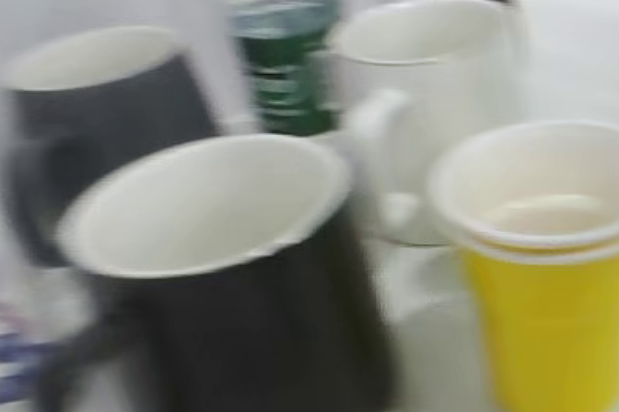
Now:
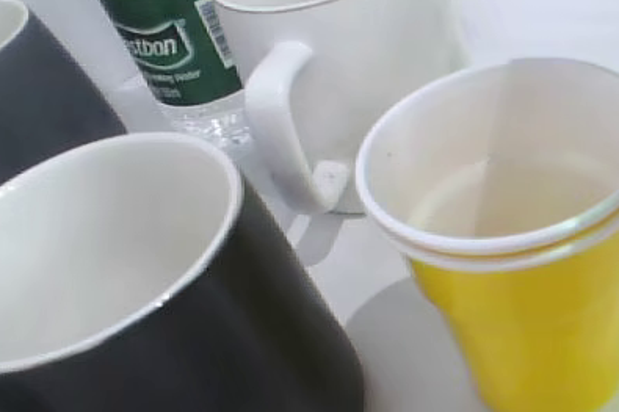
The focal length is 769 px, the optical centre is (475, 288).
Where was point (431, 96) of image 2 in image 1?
[497, 138]
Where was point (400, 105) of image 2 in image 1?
[471, 140]
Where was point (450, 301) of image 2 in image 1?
[487, 292]
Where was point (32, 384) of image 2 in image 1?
[157, 292]
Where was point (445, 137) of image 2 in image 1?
[503, 172]
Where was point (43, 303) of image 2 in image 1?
[158, 253]
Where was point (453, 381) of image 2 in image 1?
[475, 383]
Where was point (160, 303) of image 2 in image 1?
[265, 248]
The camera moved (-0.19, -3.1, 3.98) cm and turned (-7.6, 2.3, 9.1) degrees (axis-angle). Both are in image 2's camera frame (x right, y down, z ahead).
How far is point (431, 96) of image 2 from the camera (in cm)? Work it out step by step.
In image 1: (497, 138)
Lens distortion: small
Corrected for the turn = (497, 138) rotated by (7.6, -2.3, -9.1) degrees = (433, 30)
Shift in y = 30 - 96 = -66 px
Pixels from centre = 30 - 288 = -258 px
Depth = (focal length * move down - pixels from centre * move ahead) / shift = (769 * (-3.1) - (-258) * 3.98) / (-66) = (-2383.9 - (-1026.84)) / (-66) = -1357.06 / (-66) = 20.6 cm
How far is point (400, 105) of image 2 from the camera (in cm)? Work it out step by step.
In image 1: (471, 140)
Lens distortion: small
Corrected for the turn = (471, 140) rotated by (7.6, -2.3, -9.1) degrees = (407, 36)
Shift in y = 36 - 105 = -69 px
Pixels from centre = 36 - 288 = -252 px
Depth = (focal length * move down - pixels from centre * move ahead) / shift = (769 * (-3.1) - (-252) * 3.98) / (-69) = (-2383.9 - (-1002.96)) / (-69) = -1380.94 / (-69) = 20.0 cm
